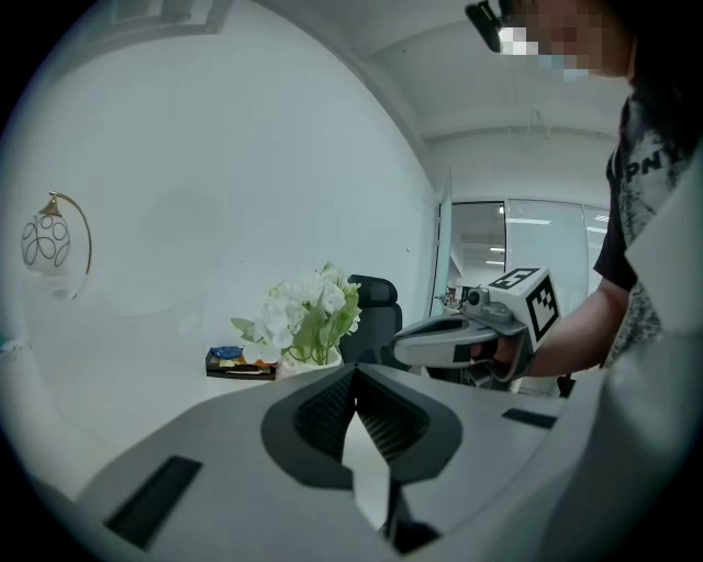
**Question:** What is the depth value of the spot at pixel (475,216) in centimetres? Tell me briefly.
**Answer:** Maybe 174.1 centimetres.

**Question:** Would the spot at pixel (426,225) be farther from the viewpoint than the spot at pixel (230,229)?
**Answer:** Yep.

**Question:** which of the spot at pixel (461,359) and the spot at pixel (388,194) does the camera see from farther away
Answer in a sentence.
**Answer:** The spot at pixel (388,194) is more distant.

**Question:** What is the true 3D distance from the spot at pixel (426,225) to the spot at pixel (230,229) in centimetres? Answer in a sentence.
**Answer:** It's about 173.3 centimetres.

